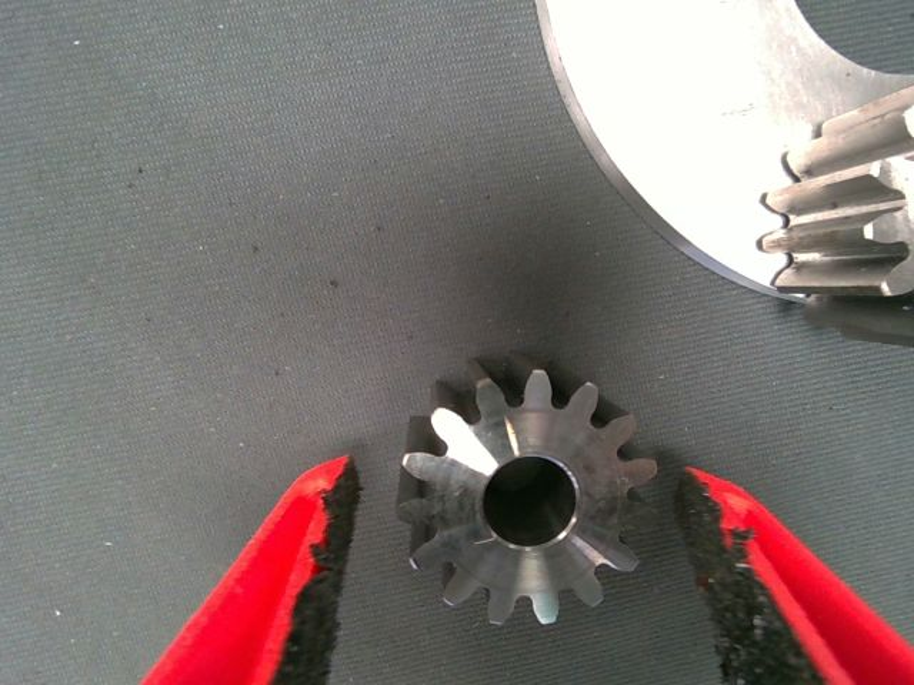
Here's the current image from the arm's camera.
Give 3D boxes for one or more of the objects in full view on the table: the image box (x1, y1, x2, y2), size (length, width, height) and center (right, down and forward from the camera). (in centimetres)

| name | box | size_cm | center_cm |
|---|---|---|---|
| small metal gear | [398, 362, 657, 625] | [3.7, 3.7, 2.8] | [0.9, 2.3, 9.5] |

